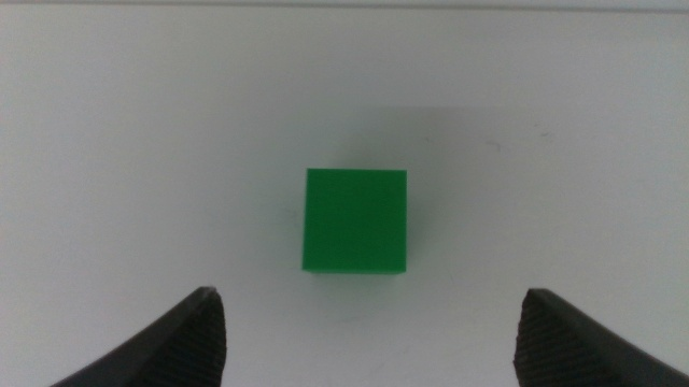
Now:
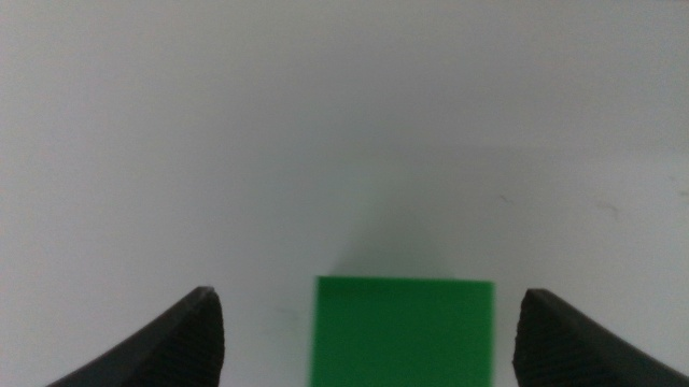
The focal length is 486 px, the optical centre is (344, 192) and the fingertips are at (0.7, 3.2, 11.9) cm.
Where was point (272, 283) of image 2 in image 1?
[281, 193]
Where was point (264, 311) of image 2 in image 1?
[275, 211]
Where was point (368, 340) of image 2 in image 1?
[342, 207]
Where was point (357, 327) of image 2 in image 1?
[335, 201]
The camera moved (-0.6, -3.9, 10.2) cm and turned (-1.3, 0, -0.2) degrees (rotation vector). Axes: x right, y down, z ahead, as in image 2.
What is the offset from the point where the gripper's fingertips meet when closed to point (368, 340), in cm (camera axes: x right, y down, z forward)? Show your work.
Same point in image 1: (342, 207)
Lens distortion: small
Without the rotation = (342, 207) rotated by (1.3, 0, 0.2) degrees = (342, 196)
Parallax in y = 196 - 340 = -144 px
Pixels from centre = 196 - 192 = 4 px
Depth = (focal length * move down - pixels from centre * move ahead) / parallax = (486 * (-3.9) - 4 * 10.2) / (-144) = (-1895.4 - 40.8) / (-144) = -1936.2 / (-144) = 13.4 cm
Right of the camera = (x - centre x) * depth / focal length = (368 - 344) * 13.4 / 486 = 0.7 cm
Down from the camera = (y - centre y) * depth / focal length = (340 - 192) * 13.4 / 486 = 4.1 cm
Offset = (right, down, depth) - fingertips = (0.7, 4.1, 13.4) - (0.7, 3.2, 11.9) = (0.0, 0.9, 1.5) cm
Would closing now pinch that exact spot? maybe
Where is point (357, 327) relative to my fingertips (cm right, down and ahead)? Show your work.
Same point in image 1: (335, 201)
Lens distortion: small
Without the rotation = (335, 201) rotated by (1.3, 0, 0.2) degrees = (335, 190)
Parallax in y = 190 - 327 = -137 px
Pixels from centre = 190 - 192 = -2 px
Depth = (focal length * move down - pixels from centre * move ahead) / parallax = (486 * (-3.9) - (-2) * 10.2) / (-137) = (-1895.4 - (-20.4)) / (-137) = -1875 / (-137) = 13.7 cm
Right of the camera = (x - centre x) * depth / focal length = (357 - 344) * 13.7 / 486 = 0.4 cm
Down from the camera = (y - centre y) * depth / focal length = (327 - 192) * 13.7 / 486 = 3.8 cm
Offset = (right, down, depth) - fingertips = (0.4, 3.8, 13.7) - (0.7, 3.2, 11.9) = (-0.3, 0.6, 1.8) cm
Would closing now pinch that exact spot? no
